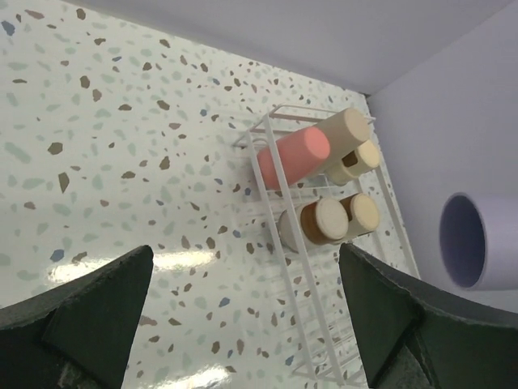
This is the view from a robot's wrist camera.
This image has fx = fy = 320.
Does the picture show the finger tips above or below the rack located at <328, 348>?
above
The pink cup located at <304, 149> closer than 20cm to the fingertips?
nope
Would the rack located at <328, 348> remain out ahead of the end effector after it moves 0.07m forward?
nope
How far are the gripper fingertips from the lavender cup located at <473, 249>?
approx. 0.219m
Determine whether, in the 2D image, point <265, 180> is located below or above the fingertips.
above
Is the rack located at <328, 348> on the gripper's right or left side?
right
